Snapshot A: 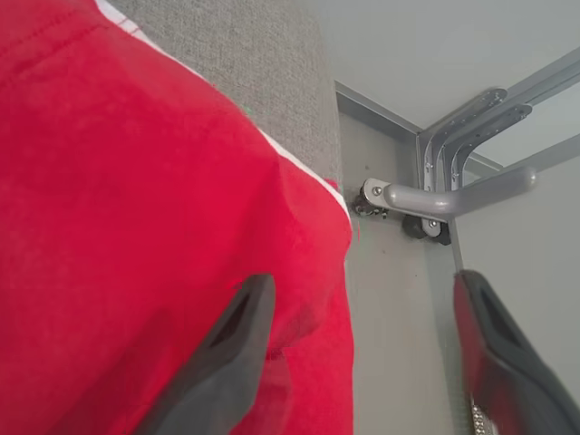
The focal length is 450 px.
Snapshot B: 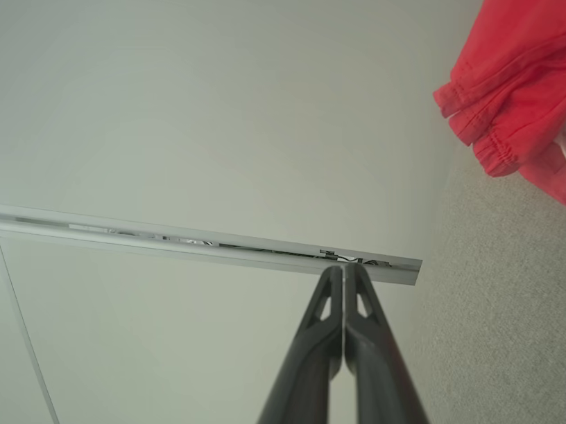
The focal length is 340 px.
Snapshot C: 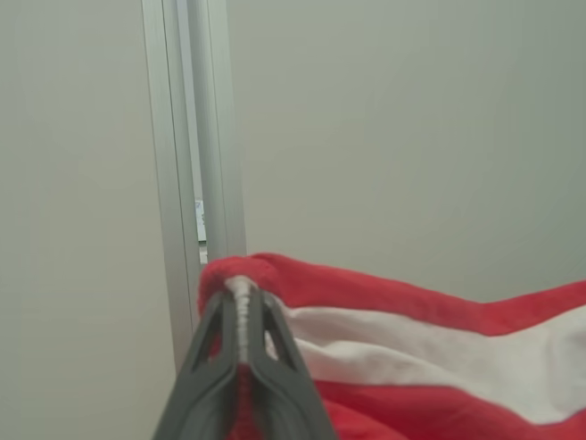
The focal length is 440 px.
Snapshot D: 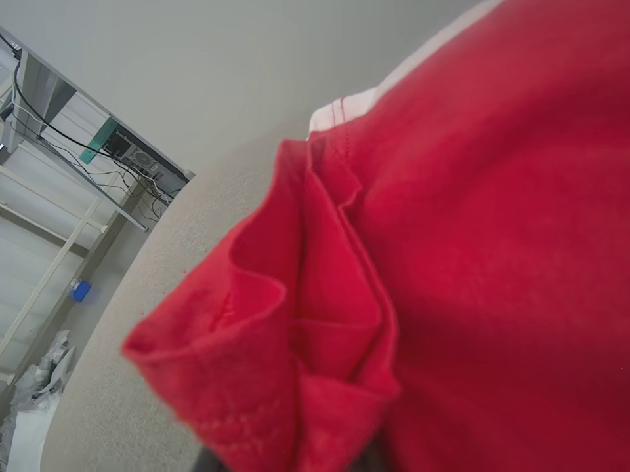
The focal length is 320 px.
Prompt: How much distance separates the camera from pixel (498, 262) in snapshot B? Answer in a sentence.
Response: I'd estimate 246 mm.

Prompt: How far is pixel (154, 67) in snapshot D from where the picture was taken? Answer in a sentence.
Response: Its depth is about 716 mm.

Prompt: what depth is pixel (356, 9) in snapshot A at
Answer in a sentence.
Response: I'd estimate 574 mm.

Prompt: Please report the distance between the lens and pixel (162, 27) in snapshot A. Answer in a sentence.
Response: The depth is 220 mm.

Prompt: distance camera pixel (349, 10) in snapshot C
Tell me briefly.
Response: Estimated at 456 mm.

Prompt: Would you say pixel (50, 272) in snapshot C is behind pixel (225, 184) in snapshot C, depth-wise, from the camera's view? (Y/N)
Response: N

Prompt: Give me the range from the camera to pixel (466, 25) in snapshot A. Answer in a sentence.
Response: I'd say 569 mm.

